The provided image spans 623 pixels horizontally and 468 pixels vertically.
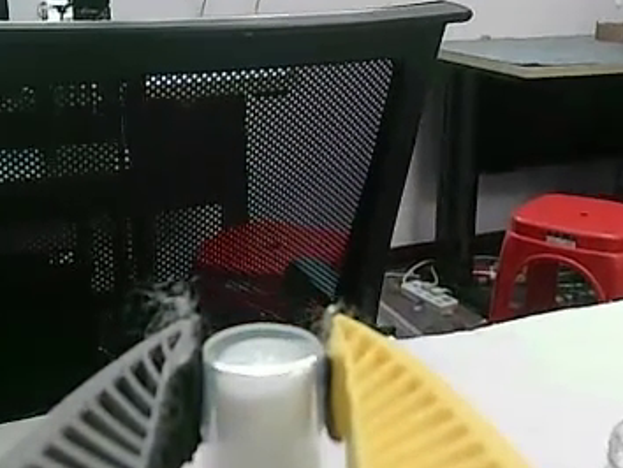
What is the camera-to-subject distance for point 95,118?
1.474 ft

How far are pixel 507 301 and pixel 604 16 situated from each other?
4.105 feet

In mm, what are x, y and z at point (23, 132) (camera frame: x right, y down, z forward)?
(-164, -57, 444)

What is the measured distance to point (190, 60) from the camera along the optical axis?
0.431 metres

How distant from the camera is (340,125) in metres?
0.523

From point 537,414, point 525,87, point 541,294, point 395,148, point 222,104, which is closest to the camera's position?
point 537,414

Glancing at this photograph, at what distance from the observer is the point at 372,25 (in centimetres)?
46.4

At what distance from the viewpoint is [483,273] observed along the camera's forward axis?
2.435 meters

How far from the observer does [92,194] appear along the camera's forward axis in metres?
0.492

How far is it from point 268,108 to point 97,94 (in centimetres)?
10.6

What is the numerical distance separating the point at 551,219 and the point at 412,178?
778 mm

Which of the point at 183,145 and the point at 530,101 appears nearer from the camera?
the point at 183,145

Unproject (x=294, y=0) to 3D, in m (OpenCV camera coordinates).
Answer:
(-0.047, -0.666, 2.218)

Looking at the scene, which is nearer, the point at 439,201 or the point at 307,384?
the point at 307,384

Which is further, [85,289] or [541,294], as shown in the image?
[541,294]

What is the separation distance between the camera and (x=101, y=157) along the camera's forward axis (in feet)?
1.555

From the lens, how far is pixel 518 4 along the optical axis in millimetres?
2481

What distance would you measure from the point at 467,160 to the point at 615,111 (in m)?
0.496

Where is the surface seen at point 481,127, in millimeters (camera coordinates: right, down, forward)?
(508, -319, 2362)

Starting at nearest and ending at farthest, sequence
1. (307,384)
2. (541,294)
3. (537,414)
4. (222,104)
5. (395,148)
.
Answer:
(307,384), (537,414), (222,104), (395,148), (541,294)

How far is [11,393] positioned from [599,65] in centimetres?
180.7

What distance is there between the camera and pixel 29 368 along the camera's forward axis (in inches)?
21.44

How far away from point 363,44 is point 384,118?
7.4 cm
